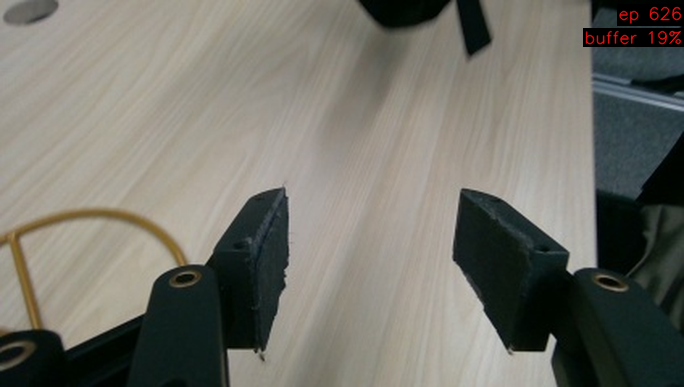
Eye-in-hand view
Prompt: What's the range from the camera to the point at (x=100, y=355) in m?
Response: 0.063 m.

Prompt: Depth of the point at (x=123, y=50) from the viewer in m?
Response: 0.308 m.

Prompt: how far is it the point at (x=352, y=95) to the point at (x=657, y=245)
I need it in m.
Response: 0.310 m.

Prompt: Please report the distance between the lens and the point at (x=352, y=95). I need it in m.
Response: 0.275 m.

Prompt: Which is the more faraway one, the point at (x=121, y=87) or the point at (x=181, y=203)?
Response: The point at (x=121, y=87).

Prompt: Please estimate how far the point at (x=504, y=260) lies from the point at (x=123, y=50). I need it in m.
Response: 0.354 m.

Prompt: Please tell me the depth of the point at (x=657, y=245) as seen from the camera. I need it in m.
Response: 0.319 m.

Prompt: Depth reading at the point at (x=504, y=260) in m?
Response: 0.080 m.

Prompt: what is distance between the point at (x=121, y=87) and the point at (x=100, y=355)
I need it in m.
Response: 0.284 m.

